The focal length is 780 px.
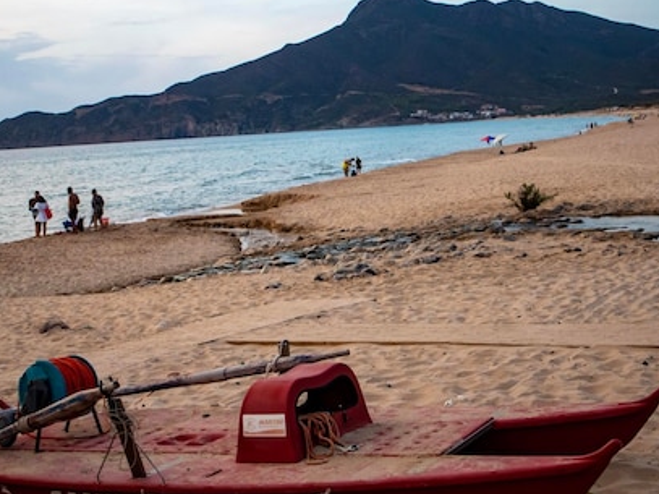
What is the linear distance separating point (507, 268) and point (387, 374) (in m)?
5.79

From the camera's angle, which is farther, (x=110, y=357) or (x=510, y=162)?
(x=510, y=162)

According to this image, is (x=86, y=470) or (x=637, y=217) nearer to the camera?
(x=86, y=470)

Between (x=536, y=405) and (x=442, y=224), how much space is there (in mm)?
14399

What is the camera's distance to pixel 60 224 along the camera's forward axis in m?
37.8

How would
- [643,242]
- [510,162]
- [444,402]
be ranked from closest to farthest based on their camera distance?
[444,402]
[643,242]
[510,162]

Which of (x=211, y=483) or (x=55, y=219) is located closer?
(x=211, y=483)

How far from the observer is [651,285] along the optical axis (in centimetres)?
1073

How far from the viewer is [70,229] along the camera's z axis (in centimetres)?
2859

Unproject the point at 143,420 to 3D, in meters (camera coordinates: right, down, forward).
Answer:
(-1.53, 1.42, 6.40)

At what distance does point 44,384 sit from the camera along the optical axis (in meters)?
5.94

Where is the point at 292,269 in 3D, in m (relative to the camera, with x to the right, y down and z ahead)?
(-0.75, 0.46, 15.80)

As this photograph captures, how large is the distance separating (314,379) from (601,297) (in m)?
6.47

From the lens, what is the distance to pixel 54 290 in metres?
17.3

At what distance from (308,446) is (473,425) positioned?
1.07m

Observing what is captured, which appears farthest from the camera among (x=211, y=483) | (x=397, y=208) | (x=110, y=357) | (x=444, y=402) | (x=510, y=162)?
(x=510, y=162)

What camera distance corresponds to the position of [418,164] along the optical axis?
4867 cm

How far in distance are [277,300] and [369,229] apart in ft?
28.4

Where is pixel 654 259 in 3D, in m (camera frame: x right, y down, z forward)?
(5.15, 0.21, 12.45)

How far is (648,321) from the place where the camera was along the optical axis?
9008 millimetres

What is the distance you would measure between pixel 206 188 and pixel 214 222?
77.5 ft

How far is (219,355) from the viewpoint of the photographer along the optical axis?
9.50m

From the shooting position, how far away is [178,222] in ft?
96.5
